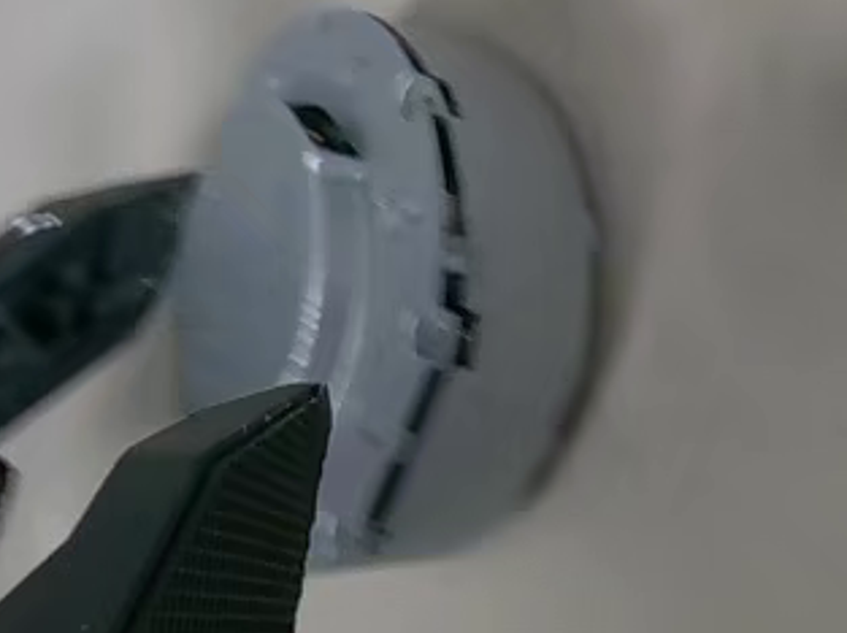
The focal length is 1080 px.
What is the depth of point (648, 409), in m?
0.16
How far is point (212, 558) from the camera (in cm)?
7.2
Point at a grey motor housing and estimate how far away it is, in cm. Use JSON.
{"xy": [391, 233], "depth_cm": 14.8}
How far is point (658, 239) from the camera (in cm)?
16.4
